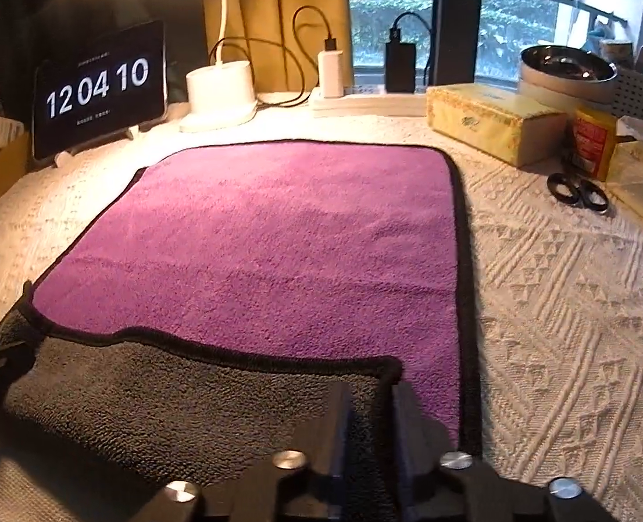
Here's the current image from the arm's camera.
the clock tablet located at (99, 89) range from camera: 434 mm
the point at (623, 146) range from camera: 217 mm
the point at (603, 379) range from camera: 121 mm
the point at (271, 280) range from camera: 191 mm
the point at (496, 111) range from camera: 275 mm
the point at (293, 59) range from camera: 460 mm
